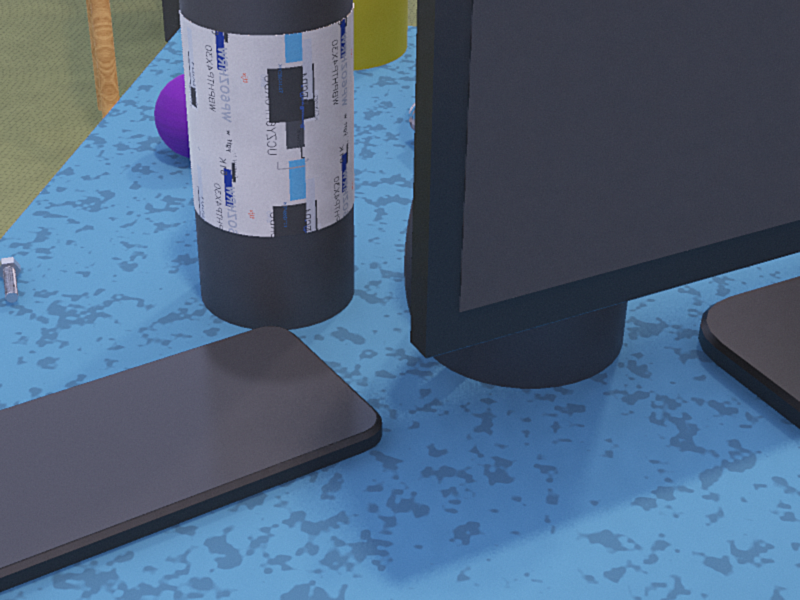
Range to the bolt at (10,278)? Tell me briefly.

Maybe 51.9 centimetres.

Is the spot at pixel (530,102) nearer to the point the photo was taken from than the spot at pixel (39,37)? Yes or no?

yes

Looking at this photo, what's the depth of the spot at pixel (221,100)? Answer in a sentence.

I'd estimate 45.7 centimetres.

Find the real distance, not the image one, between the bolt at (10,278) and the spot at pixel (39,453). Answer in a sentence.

My estimate is 11.7 centimetres.

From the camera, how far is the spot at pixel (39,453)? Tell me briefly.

About 42.3 centimetres from the camera.

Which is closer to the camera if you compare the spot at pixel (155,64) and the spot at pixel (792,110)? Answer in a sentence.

The spot at pixel (792,110) is nearer the lens.

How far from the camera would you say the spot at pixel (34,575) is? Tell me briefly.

Around 38.4 centimetres.

